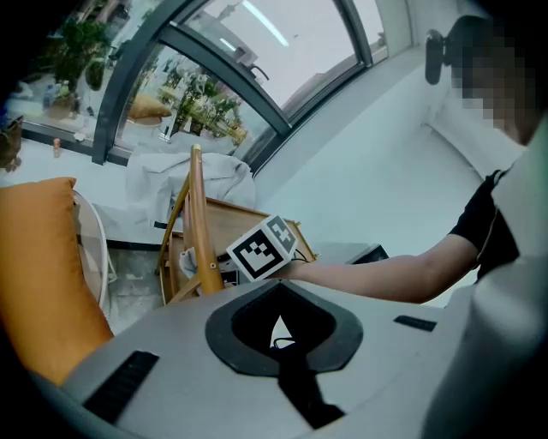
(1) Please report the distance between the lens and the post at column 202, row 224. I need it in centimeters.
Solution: Approximately 17.7cm.
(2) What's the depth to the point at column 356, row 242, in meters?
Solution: It's 1.338m away.
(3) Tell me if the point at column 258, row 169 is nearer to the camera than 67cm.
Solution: no
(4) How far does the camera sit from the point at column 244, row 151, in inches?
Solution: Estimated at 39.4in.
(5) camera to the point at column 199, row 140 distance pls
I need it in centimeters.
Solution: Roughly 73.6cm.
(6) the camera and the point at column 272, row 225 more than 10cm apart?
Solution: yes
